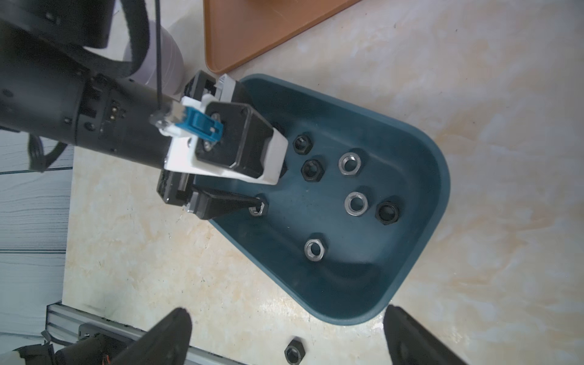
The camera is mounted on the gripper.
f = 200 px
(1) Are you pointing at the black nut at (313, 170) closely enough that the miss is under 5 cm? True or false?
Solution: true
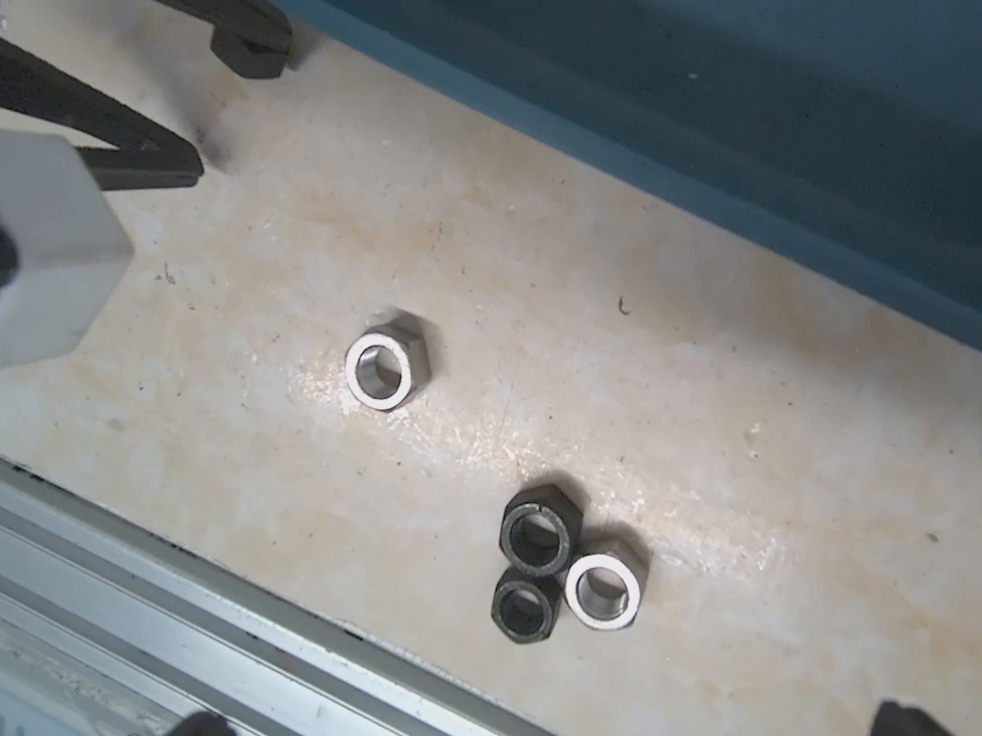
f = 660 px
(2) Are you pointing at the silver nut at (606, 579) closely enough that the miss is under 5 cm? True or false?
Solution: false
